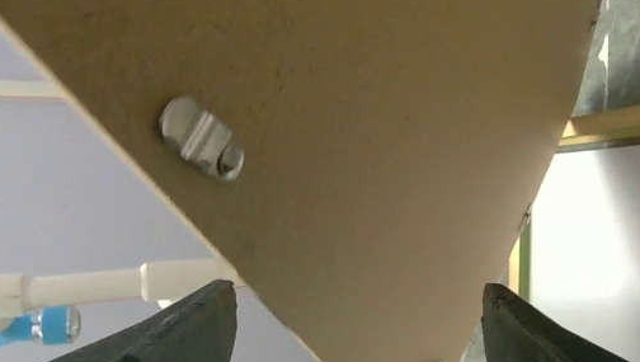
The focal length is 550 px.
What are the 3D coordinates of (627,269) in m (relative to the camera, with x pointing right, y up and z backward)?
(0.235, -0.067, -0.394)

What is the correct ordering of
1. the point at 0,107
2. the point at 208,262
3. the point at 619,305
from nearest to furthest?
the point at 619,305 → the point at 208,262 → the point at 0,107

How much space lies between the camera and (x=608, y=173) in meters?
0.41

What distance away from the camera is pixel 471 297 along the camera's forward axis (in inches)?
12.89

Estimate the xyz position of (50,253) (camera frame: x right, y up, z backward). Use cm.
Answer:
(-36.4, -10.0, -78.2)

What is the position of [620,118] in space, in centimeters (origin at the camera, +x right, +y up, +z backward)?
(22.1, 4.6, -38.8)

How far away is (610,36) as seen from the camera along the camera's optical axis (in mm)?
422

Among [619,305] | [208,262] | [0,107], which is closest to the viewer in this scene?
[619,305]

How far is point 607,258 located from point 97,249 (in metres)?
0.67

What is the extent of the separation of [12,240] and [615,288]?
73.5 cm

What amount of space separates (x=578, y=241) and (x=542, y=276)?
0.05 meters

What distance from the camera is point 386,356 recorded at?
22.8 cm

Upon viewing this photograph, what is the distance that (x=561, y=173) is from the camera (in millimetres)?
461

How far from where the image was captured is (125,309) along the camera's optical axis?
0.81m

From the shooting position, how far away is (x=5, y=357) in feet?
2.52

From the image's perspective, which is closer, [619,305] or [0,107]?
[619,305]

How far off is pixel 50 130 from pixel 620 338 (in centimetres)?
73.7

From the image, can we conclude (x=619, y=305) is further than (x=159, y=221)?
No

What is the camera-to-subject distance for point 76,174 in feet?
2.62

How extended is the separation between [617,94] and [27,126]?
72.1cm

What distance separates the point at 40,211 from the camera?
2.563ft

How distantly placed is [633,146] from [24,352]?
78.6 cm
